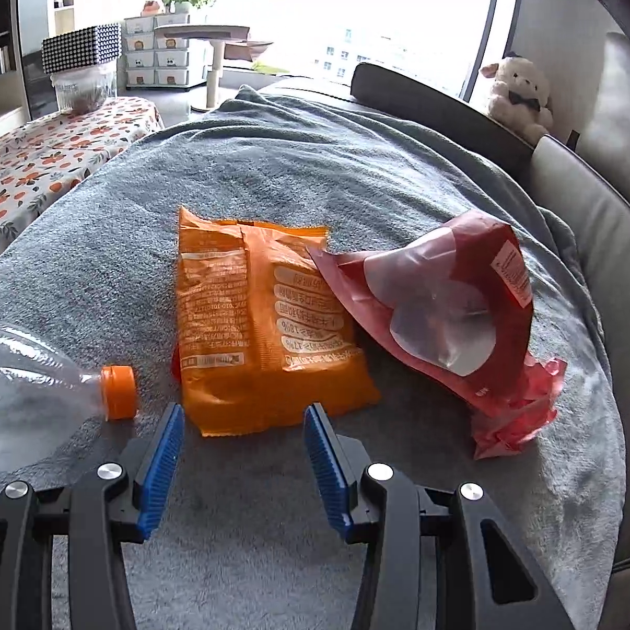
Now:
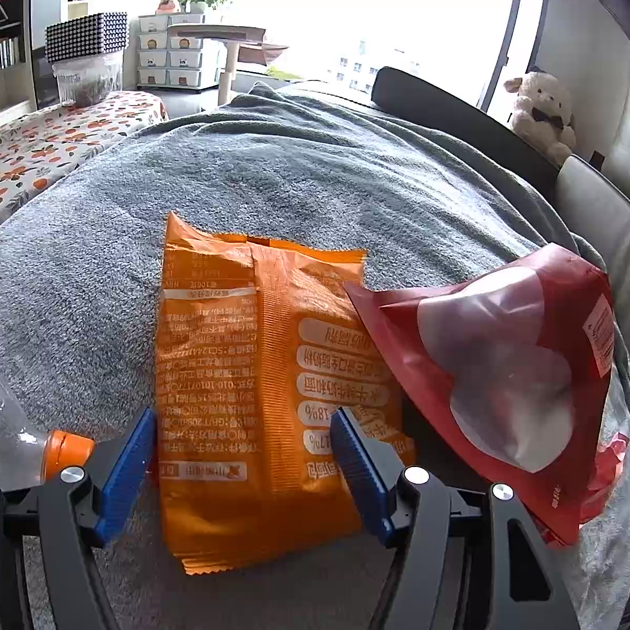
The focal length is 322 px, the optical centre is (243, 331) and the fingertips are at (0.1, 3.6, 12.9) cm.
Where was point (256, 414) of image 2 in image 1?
[248, 322]
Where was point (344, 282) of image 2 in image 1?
[309, 248]
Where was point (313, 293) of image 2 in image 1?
[285, 253]
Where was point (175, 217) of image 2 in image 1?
[184, 209]
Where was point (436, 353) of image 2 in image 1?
[379, 293]
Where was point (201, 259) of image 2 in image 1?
[206, 233]
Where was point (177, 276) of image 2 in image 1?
[189, 245]
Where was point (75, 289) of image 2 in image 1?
[110, 264]
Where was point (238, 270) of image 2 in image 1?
[232, 240]
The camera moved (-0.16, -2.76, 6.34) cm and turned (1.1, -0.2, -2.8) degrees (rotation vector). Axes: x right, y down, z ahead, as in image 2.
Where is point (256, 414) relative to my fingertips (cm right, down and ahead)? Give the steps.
Match in image 1: (248, 322)
Lens distortion: small
Corrected for the turn = (248, 322) rotated by (-1.1, 0.2, 2.8) degrees = (249, 328)
Parallax in y = 328 - 414 = -86 px
Pixels from centre = 328 - 331 = -3 px
Depth = (focal length × move down - pixels from centre × move ahead) / parallax = (322 × (-2.76) - (-3) × 6.34) / (-86) = (-888.72 - (-19.02)) / (-86) = -869.7 / (-86) = 10.1 cm
Right of the camera = (x - centre x) × depth / focal length = (256 - 243) × 10.1 / 322 = 0.4 cm
Down from the camera = (y - centre y) × depth / focal length = (414 - 331) × 10.1 / 322 = 2.6 cm
Offset = (right, down, depth) - fingertips = (0.4, 2.6, 10.1) - (0.1, 3.6, 12.9) = (0.3, -1.0, -2.8) cm
Would the fingertips close on that exact spot? maybe
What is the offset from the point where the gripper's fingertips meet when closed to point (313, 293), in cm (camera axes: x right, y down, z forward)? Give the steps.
Match in image 1: (285, 253)
Lens distortion: too large to triangulate
Estimated depth ≈ 13.9 cm
Right of the camera = (x - centre x) × depth / focal length = (313 - 243) × 13.9 / 322 = 3.0 cm
Down from the camera = (y - centre y) × depth / focal length = (293 - 331) × 13.9 / 322 = -1.6 cm
Offset = (right, down, depth) - fingertips = (3.0, -1.6, 13.9) - (0.1, 3.6, 12.9) = (2.9, -5.2, 1.0) cm
Would the fingertips close on that exact spot? no
